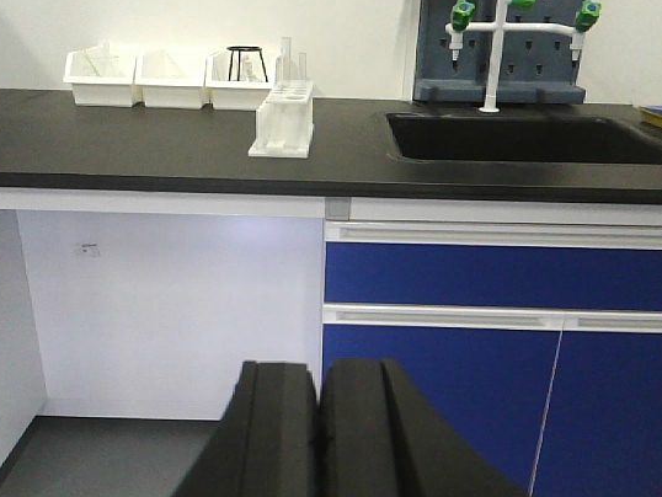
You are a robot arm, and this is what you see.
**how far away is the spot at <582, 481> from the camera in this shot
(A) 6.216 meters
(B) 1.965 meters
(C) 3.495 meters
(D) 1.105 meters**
(D)

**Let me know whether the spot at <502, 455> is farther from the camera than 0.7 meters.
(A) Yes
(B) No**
(A)

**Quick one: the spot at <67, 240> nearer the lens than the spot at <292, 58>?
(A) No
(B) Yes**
(B)

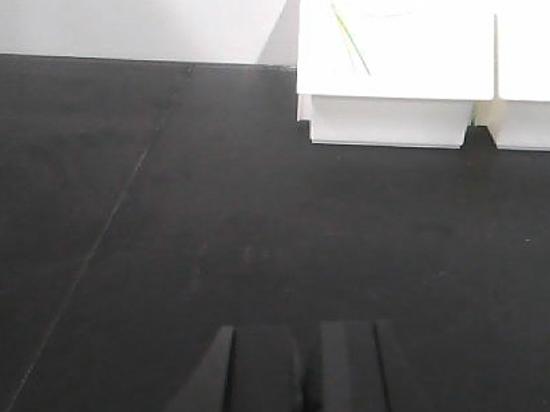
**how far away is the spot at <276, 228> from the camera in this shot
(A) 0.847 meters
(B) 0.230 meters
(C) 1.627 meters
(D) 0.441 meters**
(D)

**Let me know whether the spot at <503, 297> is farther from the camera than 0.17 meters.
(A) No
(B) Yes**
(B)

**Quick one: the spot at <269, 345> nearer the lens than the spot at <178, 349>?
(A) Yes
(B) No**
(A)

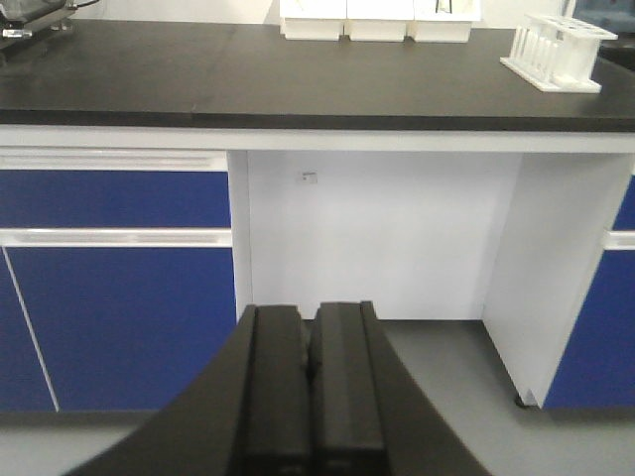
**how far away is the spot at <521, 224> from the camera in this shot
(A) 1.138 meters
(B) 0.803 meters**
(A)

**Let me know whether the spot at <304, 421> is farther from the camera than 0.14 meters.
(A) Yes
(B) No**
(B)

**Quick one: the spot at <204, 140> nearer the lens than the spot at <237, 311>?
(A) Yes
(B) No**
(A)

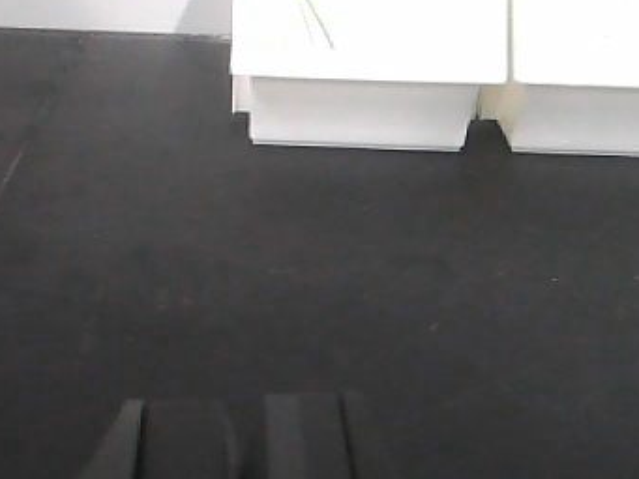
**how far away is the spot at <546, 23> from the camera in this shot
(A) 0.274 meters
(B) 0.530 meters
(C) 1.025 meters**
(B)

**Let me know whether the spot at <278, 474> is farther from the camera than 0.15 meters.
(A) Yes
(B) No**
(B)

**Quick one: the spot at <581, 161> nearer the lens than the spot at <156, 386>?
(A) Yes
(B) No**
(B)

